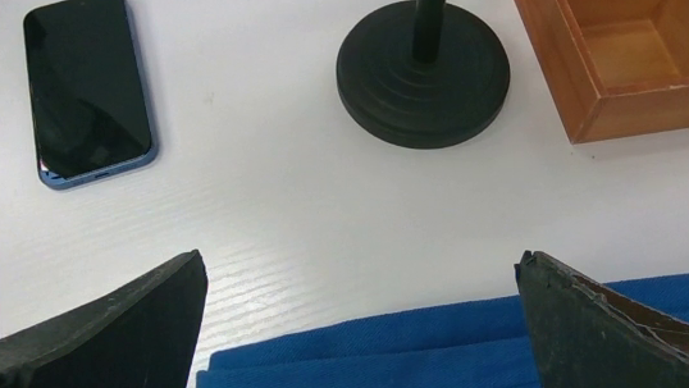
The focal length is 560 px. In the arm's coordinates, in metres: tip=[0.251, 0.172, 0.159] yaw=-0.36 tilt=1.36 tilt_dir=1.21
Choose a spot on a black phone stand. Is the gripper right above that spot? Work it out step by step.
Black phone stand: at (420, 63)
Where the gripper would land: (359, 352)
Error right in the image ≈ 0.037 m
Error up in the image ≈ 0.183 m
Image right, in the arm's axes = (cos(yaw), sin(yaw)) = (cos(-0.36), sin(-0.36)) = (0.936, -0.352)
Image up, in the arm's axes = (-sin(yaw), cos(yaw)) = (0.352, 0.936)
Move = error right × image right + error up × image up = 0.037 × (0.936, -0.352) + 0.183 × (0.352, 0.936) = (0.099, 0.158) m
Goal = tip + move = (0.251, 0.172) + (0.099, 0.158) = (0.350, 0.330) m
Distance to move = √(0.099² + 0.158²) = 0.186 m
Lined up (within 0.02 m)? 0.186 ≥ 0.02, so no
